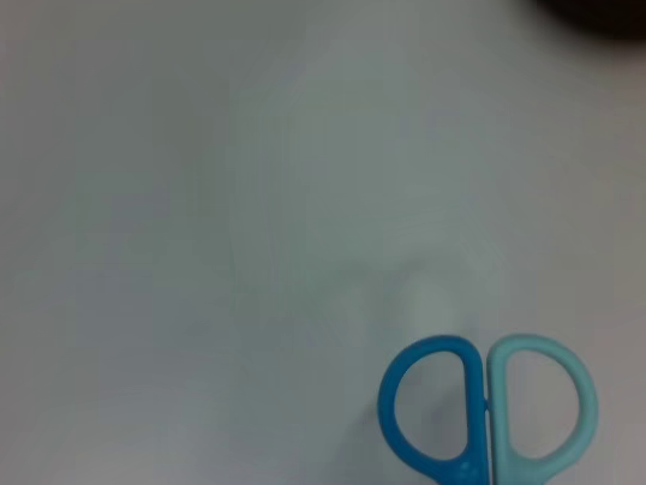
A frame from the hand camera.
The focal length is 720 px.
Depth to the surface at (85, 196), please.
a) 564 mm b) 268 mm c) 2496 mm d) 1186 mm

b)

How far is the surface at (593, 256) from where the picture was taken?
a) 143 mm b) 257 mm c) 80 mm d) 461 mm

b)

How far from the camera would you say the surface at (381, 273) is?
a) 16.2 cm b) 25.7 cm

b)

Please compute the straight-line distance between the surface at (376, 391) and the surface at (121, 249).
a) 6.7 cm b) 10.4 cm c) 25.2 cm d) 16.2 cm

b)

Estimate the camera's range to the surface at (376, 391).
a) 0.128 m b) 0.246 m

b)

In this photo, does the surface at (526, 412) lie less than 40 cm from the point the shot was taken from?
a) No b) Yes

b)

